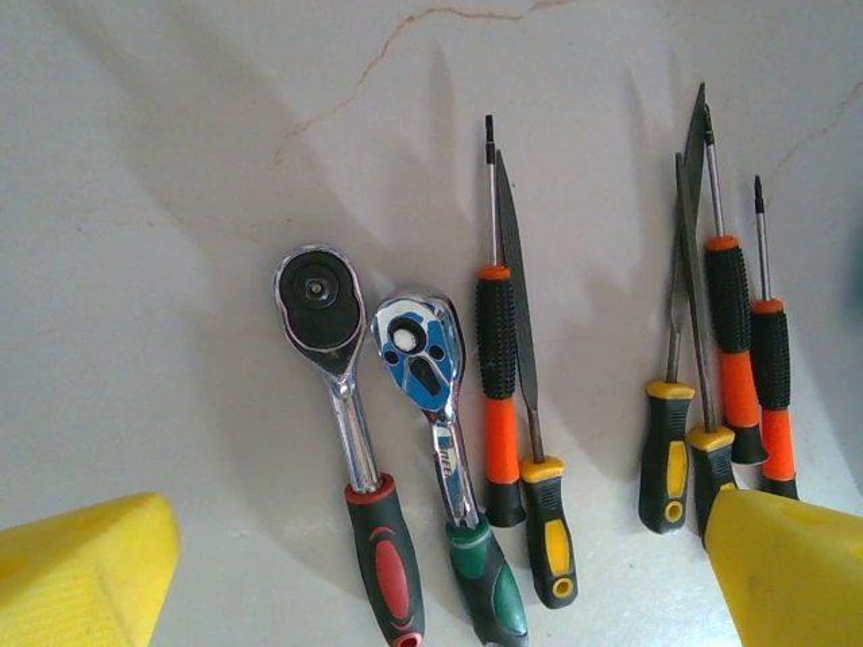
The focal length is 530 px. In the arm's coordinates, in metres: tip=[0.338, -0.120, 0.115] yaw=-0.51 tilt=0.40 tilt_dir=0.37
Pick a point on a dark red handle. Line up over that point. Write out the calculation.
Dark red handle: pixel (382, 538)
Going straight down, the gripper lands at: (368, 387)
Error right in the picture ≈ 0.000 m
Error up in the picture ≈ -0.048 m
Picture right, in the arm's axes = (cos(yaw), sin(yaw)) = (cos(-0.51), sin(-0.51)) = (0.873, -0.488)
Picture up, in the arm's axes = (-sin(yaw), cos(yaw)) = (0.488, 0.873)
Move = error right · picture right + error up · picture up = 0.000 · (0.873, -0.488) + (-0.048) · (0.488, 0.873) = (-0.023, -0.042) m
New position = tip + move = (0.338, -0.120) + (-0.023, -0.042) = (0.315, -0.162) m
Distance to move = √((-0.023)² + (-0.042)²) = 0.048 m
Lined up to begin with (within 0.02 m)? 0.048 ≥ 0.02, so no
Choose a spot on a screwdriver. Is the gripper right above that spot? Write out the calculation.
Screwdriver: pixel (771, 356)
Going straight down, the gripper lands at: (368, 387)
Error right in the picture ≈ 0.163 m
Error up in the picture ≈ 0.002 m
Picture right, in the arm's axes = (cos(yaw), sin(yaw)) = (cos(-0.51), sin(-0.51)) = (0.873, -0.488)
Picture up, in the arm's axes = (-sin(yaw), cos(yaw)) = (0.488, 0.873)
Move = error right · picture right + error up · picture up = 0.163 · (0.873, -0.488) + 0.002 · (0.488, 0.873) = (0.143, -0.078) m
New position = tip + move = (0.338, -0.120) + (0.143, -0.078) = (0.481, -0.198) m
Distance to move = √(0.143² + (-0.078)²) = 0.163 m
Lined up (within 0.02 m)? 0.163 ≥ 0.02, so no
